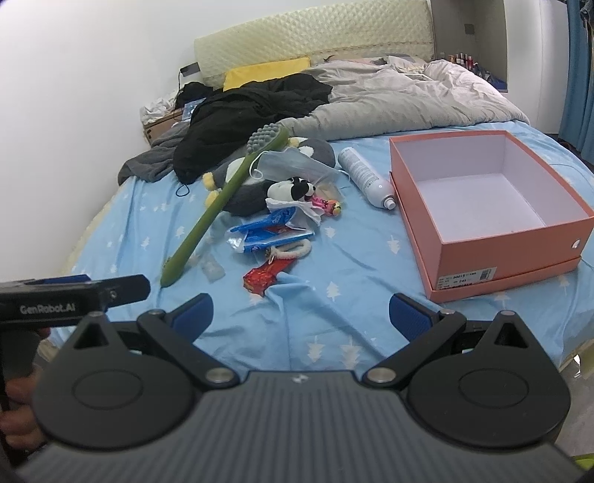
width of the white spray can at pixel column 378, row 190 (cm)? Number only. 5.4
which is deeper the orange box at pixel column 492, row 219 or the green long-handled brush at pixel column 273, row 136 green long-handled brush
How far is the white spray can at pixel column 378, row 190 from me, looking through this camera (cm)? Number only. 53.9
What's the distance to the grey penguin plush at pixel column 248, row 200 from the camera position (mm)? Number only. 588
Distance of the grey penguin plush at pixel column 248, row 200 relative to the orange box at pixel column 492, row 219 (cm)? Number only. 51.5
